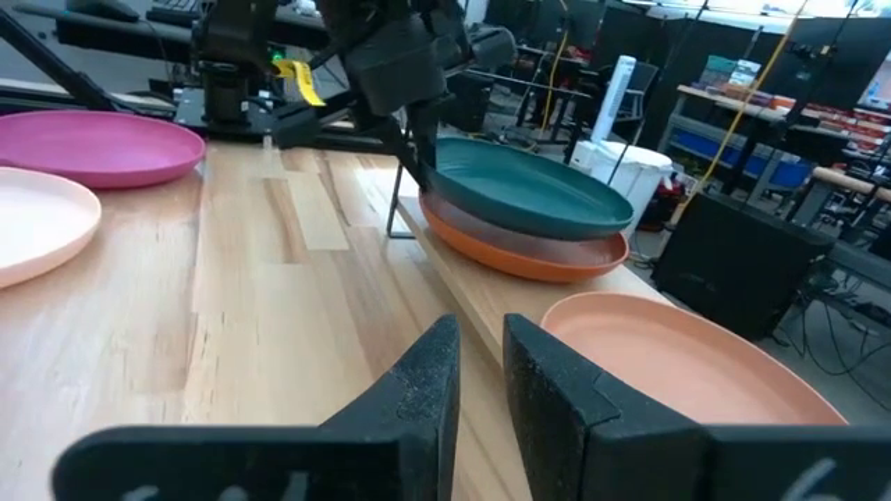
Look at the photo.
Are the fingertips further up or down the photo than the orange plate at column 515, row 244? Down.
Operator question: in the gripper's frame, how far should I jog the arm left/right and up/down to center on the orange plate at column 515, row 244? 4.8 cm right and 6.3 cm down.
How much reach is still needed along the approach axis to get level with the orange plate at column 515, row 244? 24.2 cm.
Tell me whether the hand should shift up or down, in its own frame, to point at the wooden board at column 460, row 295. Down.
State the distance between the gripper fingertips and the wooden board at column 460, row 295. 23.0 cm.
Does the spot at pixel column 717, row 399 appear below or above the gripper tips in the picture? Below.
